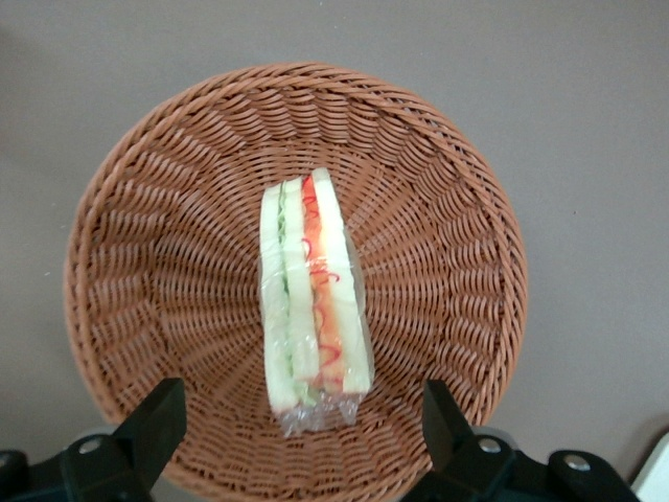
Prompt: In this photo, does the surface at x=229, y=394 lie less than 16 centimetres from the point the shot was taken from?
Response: no

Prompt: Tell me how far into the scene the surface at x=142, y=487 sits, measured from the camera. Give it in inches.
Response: 3.3 inches

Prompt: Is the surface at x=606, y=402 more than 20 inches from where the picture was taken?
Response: no

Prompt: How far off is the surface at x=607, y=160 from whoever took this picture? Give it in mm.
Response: 303 millimetres

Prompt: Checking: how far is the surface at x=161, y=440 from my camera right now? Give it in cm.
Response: 12.8 centimetres

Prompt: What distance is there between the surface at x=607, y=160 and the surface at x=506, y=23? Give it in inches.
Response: 5.0 inches

